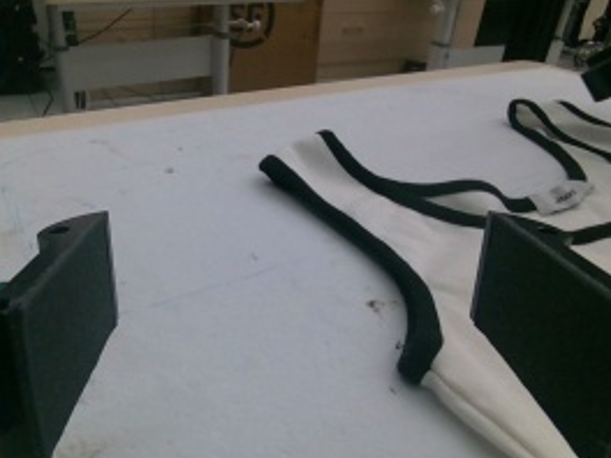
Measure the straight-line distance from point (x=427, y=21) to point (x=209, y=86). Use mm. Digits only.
1621
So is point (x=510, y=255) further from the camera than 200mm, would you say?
no
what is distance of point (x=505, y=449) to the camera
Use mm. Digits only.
158
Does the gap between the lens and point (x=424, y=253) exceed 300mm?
no
